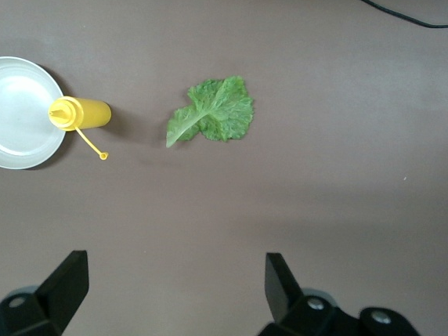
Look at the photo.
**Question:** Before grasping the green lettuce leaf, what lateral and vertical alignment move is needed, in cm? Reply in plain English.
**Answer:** 4.9 cm to the right and 8.0 cm up to line up with the green lettuce leaf.

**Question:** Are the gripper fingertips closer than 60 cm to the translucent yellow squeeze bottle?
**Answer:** Yes.

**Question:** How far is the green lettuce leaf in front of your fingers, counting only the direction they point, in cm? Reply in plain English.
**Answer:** Roughly 38.0 cm.

